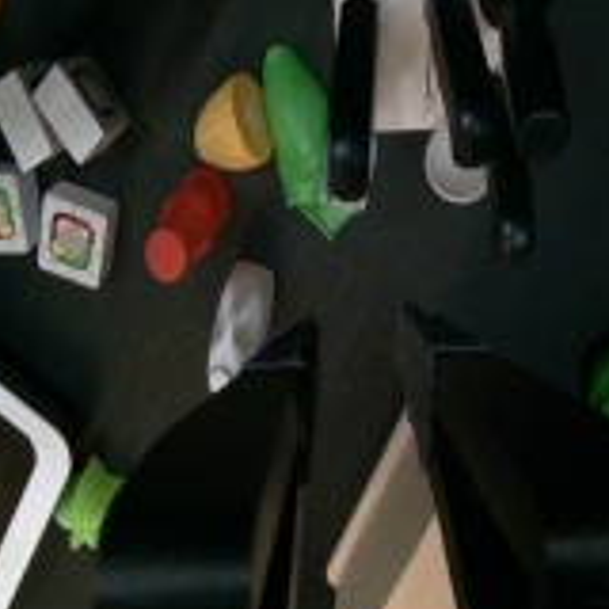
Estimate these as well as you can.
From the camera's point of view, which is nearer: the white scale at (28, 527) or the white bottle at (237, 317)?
That's the white bottle.
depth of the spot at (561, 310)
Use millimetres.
About 351 millimetres from the camera.
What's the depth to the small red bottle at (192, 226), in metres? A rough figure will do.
Maybe 0.30 metres.
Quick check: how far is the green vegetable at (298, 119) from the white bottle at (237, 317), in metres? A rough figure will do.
Around 0.09 metres, point to point.
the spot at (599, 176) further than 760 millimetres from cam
no
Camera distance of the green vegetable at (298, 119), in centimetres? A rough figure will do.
The green vegetable at (298, 119) sits about 32 centimetres away.
